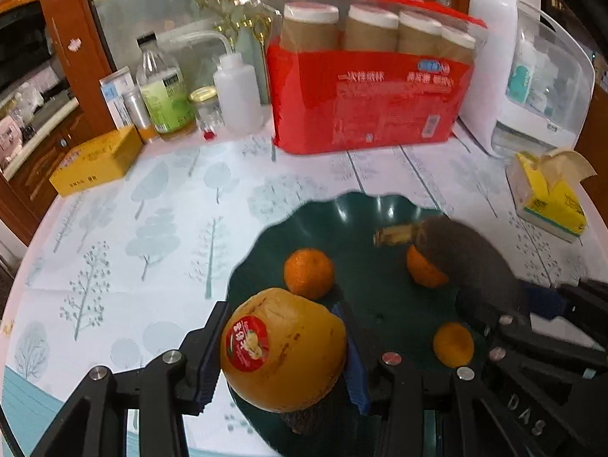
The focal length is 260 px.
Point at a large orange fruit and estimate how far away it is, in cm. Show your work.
Pixel: (308, 269)
Opposite edges: (285, 264), (333, 281)
Size in pixels = √((333 − 285)² + (281 − 264)²) = 51 px
True size ≈ 3.9 cm
Distance = focal length × true size ÷ size in pixels = 260 × 3.9 ÷ 51 = 19.9 cm
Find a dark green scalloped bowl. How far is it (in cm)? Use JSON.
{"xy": [401, 314], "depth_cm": 18.6}
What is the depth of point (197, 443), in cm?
14.7
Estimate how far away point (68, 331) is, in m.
0.208
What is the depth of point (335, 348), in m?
0.088
